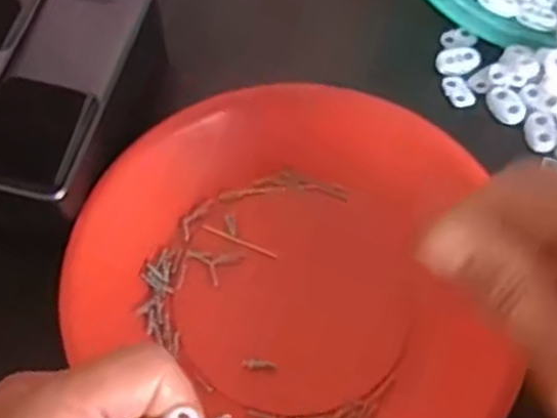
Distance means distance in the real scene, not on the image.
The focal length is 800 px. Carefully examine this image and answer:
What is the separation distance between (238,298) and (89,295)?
0.067m

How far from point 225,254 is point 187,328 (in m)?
0.039

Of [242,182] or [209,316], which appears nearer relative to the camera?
[209,316]

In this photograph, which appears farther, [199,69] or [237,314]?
[199,69]

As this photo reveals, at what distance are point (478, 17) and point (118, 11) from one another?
184 mm

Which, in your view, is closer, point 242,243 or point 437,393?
point 437,393

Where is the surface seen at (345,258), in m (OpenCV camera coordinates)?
(0.031, 0.023, 0.380)

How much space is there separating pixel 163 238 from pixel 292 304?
0.069 m

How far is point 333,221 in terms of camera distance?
388 mm

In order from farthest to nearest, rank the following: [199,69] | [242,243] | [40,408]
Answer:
[199,69] → [242,243] → [40,408]

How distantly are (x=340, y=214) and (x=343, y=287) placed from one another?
0.121 feet

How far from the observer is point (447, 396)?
339mm

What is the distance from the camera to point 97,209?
1.209 feet

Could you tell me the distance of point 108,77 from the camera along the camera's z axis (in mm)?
371

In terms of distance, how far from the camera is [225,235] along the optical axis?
379 millimetres

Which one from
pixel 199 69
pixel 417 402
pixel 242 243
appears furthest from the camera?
pixel 199 69

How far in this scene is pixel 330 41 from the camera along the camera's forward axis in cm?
62.6

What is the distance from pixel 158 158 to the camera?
0.383m

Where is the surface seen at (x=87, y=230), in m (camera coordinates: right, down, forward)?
(-0.087, 0.010, 0.363)

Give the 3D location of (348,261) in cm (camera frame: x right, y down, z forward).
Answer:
(3.3, 2.5, 38.0)

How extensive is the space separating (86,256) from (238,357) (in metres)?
0.081

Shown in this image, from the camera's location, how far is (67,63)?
0.376 metres

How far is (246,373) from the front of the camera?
0.352 m
